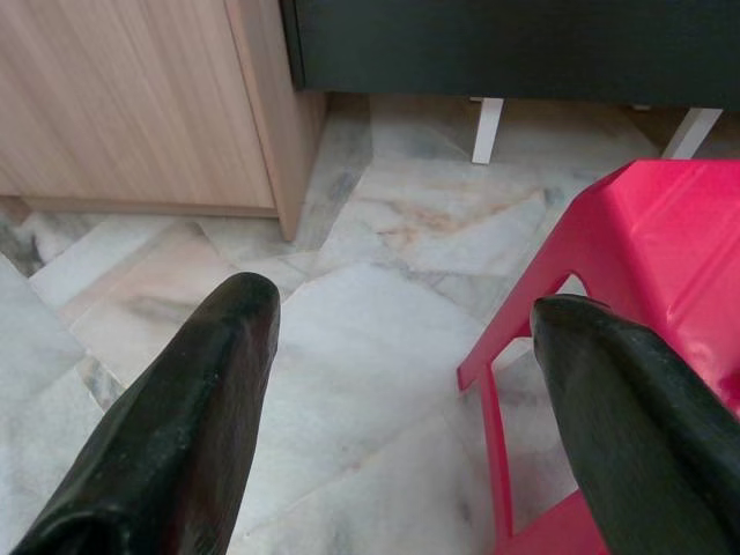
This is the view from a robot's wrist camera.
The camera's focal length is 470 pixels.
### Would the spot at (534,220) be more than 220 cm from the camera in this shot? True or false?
False

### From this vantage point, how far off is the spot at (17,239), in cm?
91.2 cm

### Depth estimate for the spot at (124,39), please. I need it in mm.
603 mm

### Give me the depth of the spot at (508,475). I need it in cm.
52.3 cm

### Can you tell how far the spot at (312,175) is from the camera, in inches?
40.2 in

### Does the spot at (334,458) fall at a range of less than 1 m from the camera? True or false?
True

